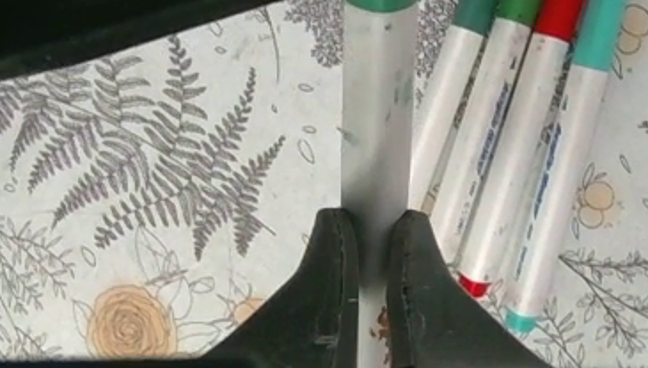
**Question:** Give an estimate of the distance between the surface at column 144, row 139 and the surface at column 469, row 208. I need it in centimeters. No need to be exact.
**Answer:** Around 13cm, point to point.

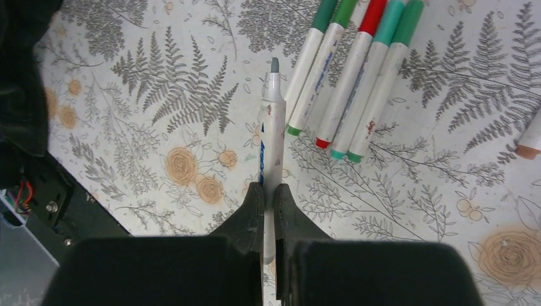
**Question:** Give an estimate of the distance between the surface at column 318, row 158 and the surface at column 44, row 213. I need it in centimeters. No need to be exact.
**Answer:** Around 37cm, point to point.

